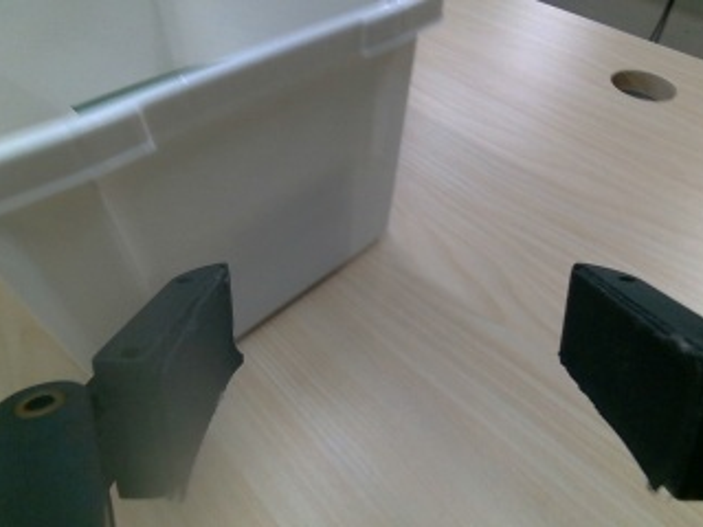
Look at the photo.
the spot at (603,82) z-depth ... 14.8 inches
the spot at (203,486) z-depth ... 7.1 inches
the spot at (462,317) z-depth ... 9.1 inches
